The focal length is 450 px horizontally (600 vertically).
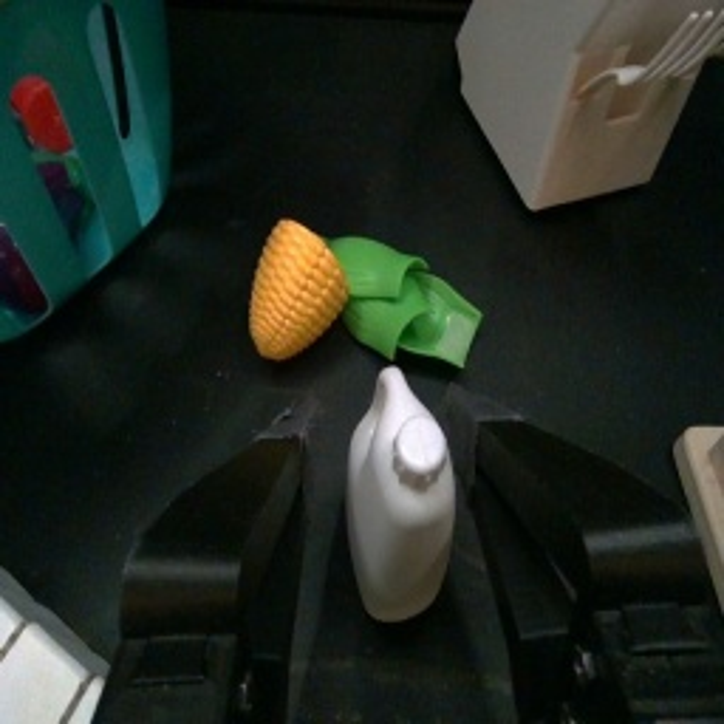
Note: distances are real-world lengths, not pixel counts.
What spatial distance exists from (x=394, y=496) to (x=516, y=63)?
19.0 cm

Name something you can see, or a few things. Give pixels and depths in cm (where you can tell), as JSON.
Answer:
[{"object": "corn cob", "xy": [295, 284], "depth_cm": 17.3}, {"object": "detergent", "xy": [400, 510]}]

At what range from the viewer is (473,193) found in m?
0.24

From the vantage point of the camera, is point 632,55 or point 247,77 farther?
point 247,77

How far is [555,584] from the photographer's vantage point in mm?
107

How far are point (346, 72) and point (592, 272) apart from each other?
19.2 centimetres

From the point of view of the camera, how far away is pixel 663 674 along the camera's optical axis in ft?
0.21

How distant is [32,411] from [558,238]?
0.816 ft

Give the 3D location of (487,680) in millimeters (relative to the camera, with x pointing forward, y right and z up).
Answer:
(136, 38, -74)

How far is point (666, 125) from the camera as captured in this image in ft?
0.70

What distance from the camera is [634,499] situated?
7.9 centimetres

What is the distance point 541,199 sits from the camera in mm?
220

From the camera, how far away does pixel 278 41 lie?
0.33 meters

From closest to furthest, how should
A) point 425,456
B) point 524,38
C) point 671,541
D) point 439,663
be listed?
point 671,541 → point 425,456 → point 439,663 → point 524,38

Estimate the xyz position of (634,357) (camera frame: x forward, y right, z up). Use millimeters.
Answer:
(188, 115, 1)

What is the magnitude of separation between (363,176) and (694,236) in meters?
0.17

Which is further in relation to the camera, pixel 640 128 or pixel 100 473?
pixel 640 128

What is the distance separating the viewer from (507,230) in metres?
0.23
